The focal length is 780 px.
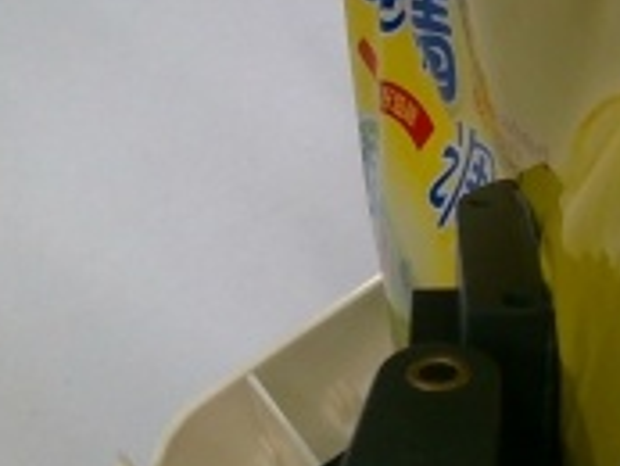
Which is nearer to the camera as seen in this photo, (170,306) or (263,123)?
(170,306)

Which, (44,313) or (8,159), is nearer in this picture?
(44,313)

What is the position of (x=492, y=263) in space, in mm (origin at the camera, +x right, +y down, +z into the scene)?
(21, 3, 86)

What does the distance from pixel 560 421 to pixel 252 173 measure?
0.876 feet

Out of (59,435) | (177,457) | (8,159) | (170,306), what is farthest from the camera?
(8,159)

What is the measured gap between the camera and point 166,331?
294mm

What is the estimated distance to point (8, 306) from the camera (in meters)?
0.305

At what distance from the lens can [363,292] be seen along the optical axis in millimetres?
232

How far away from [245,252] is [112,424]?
0.254 feet

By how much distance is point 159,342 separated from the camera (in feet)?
0.956

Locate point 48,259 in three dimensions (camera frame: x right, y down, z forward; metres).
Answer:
(-0.096, 0.009, 0.318)

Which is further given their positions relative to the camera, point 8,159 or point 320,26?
point 320,26

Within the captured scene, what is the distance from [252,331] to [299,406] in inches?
2.23

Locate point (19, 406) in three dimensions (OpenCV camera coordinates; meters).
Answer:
(-0.092, 0.056, 0.281)

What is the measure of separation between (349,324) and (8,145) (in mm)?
194

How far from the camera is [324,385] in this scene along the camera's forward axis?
0.792 feet

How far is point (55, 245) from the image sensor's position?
1.055ft

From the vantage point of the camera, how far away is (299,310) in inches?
11.61

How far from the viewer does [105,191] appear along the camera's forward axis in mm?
337

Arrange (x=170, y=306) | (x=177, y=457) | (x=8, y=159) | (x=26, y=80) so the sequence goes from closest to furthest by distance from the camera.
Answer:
(x=177, y=457) → (x=170, y=306) → (x=8, y=159) → (x=26, y=80)

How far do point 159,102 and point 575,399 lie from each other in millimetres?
317

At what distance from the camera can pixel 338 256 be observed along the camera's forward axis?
30.9 centimetres
